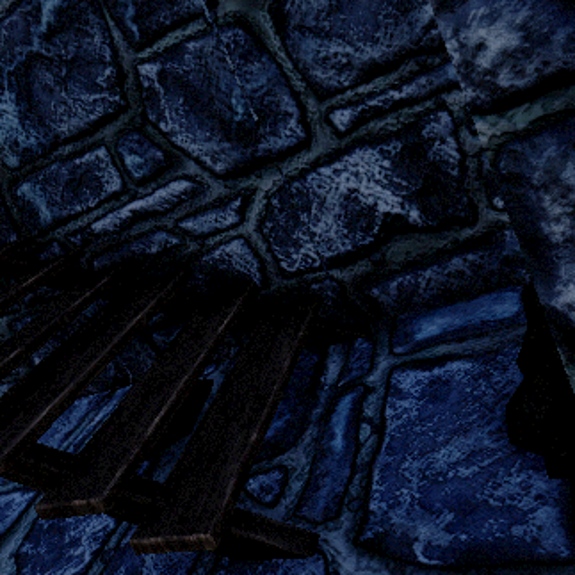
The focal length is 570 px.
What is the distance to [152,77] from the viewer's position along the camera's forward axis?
2.95m

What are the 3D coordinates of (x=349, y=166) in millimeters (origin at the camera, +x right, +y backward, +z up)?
(295, -2918, 617)

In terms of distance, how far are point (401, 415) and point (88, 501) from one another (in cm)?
126

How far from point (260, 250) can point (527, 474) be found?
1.81m

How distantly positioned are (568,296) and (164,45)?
2344 mm

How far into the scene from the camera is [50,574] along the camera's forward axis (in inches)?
93.2

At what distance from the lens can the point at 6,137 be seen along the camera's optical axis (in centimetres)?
333

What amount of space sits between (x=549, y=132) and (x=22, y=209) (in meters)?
3.26

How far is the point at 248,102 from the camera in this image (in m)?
2.89

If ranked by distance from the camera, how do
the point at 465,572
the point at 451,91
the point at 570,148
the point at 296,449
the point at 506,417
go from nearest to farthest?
the point at 570,148, the point at 465,572, the point at 506,417, the point at 296,449, the point at 451,91

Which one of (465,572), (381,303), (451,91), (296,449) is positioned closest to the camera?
(465,572)

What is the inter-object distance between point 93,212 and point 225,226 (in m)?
0.88

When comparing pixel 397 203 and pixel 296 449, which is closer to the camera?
pixel 296 449

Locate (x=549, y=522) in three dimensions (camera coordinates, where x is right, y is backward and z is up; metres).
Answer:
(0.70, -1.71, -0.64)

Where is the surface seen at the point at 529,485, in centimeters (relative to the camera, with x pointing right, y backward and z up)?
(71, -185, -59)

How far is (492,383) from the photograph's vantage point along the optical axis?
2.36 meters

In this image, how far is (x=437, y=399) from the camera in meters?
2.41

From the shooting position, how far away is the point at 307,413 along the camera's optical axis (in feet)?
8.85

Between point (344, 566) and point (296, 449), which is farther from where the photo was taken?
point (296, 449)

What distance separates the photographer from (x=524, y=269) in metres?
2.91

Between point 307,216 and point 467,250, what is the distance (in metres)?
0.82

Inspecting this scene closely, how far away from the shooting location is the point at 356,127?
9.27 feet
